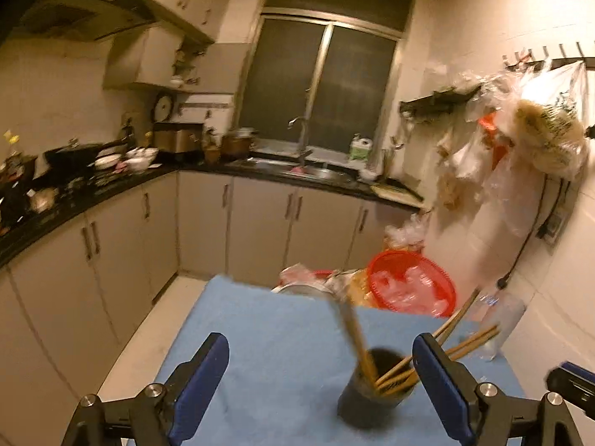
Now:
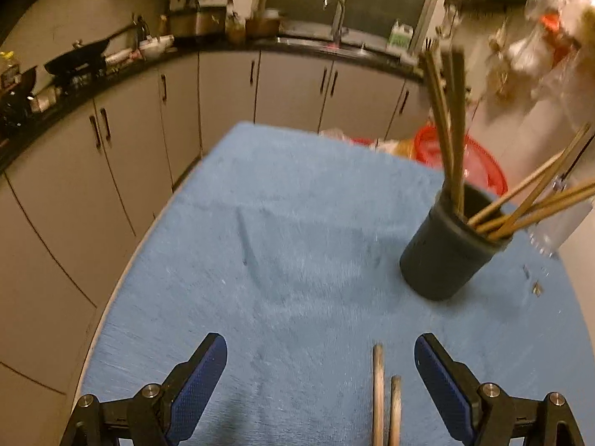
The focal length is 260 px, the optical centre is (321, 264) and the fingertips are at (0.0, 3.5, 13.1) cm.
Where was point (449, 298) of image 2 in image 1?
[378, 425]
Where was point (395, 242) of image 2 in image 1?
[334, 389]
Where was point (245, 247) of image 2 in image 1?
[222, 401]
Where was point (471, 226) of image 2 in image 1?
[379, 386]
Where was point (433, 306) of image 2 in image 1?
[364, 435]
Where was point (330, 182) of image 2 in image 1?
[285, 341]
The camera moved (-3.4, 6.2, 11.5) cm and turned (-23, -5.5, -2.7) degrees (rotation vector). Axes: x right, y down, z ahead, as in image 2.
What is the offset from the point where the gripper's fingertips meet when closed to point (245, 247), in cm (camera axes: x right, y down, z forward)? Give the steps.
In image 1: (222, 401)
Lens distortion: too large to triangulate
Depth ≈ 24.3 cm
Right of the camera ≈ -7.3 cm
Down from the camera ≈ -1.7 cm
Offset = (right, down, depth) − fingertips = (-7.3, -1.7, 24.3) − (0.0, 3.5, 13.1) = (-7.3, -5.2, 11.2) cm
If I closed now, would that point be between the fingertips? no
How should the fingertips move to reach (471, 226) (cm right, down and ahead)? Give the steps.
In image 1: (379, 386)
Lens distortion: too large to triangulate
Depth ≈ 17.9 cm
Right of the camera ≈ 11.8 cm
Down from the camera ≈ -3.0 cm
Offset = (right, down, depth) − fingertips = (11.8, -3.0, 17.9) − (0.0, 3.5, 13.1) = (11.8, -6.5, 4.8) cm
If I closed now, would that point be between the fingertips? no
